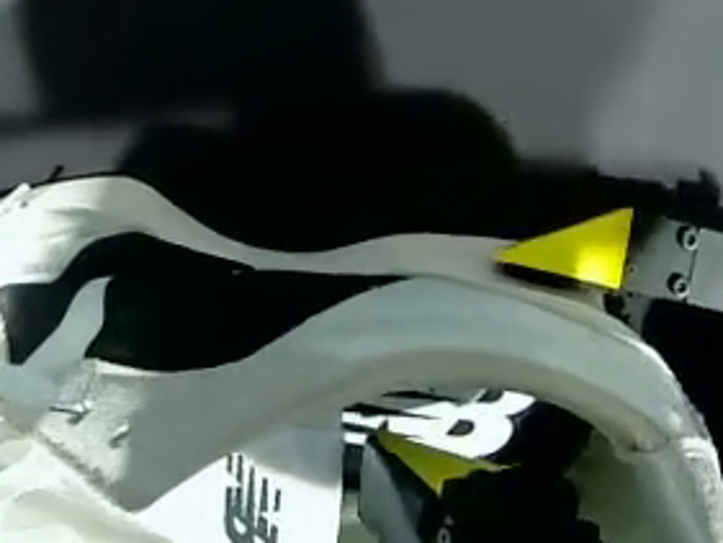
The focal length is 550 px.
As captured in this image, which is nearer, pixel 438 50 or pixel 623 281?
pixel 623 281

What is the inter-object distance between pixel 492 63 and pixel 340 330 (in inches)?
4.27

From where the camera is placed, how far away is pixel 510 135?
16.9 cm

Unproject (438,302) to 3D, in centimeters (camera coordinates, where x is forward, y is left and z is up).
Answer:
(10.9, -1.6, -0.6)

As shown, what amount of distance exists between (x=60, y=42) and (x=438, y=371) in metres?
0.169

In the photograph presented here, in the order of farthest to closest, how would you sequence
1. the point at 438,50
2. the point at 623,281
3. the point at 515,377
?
the point at 438,50
the point at 623,281
the point at 515,377

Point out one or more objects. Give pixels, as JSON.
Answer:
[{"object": "shoe", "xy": [250, 515]}]

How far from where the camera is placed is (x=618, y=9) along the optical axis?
15.8 centimetres

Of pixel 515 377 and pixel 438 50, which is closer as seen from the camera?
pixel 515 377

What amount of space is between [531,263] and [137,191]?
0.123m

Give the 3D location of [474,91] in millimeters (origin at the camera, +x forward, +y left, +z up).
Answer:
(166, -39, 55)

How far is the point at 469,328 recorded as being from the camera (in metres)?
0.101

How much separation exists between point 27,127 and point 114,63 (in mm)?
43

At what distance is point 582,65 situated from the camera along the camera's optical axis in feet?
0.535

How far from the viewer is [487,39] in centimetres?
16.2

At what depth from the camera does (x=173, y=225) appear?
161 mm

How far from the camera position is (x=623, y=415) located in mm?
90

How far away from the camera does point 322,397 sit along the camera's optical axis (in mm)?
92
